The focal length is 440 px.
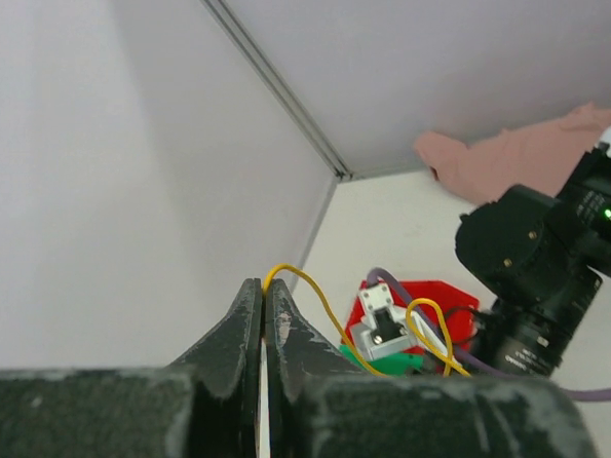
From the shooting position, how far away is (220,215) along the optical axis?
2.890 feet

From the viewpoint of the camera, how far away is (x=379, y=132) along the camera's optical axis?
1050mm

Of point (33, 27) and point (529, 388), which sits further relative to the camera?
point (33, 27)

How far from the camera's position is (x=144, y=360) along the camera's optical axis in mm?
726

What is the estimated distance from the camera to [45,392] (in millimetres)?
31

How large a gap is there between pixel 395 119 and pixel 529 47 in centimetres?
29.3

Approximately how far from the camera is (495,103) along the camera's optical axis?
34.84 inches

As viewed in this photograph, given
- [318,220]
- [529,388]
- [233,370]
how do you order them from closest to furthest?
1. [529,388]
2. [233,370]
3. [318,220]

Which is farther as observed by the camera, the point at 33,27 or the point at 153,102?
the point at 153,102

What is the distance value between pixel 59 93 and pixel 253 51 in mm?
442

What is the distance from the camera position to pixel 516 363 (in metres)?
0.32

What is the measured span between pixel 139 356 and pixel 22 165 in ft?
1.15

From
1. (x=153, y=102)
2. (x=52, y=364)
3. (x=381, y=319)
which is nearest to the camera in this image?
(x=381, y=319)

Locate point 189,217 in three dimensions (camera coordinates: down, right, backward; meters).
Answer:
(-0.022, -0.219, -0.821)

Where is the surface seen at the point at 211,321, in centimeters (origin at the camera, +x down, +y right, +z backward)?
(17.8, -18.3, -83.9)

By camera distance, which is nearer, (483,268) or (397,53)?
(483,268)

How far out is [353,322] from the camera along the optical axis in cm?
74.5

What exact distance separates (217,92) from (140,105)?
0.617 ft

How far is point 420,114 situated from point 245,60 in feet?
1.30

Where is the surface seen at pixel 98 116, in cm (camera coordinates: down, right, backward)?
(-18.4, -34.0, -70.1)

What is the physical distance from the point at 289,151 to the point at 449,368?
2.625ft

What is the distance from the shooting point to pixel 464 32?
791 millimetres

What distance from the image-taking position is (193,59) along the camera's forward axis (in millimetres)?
862
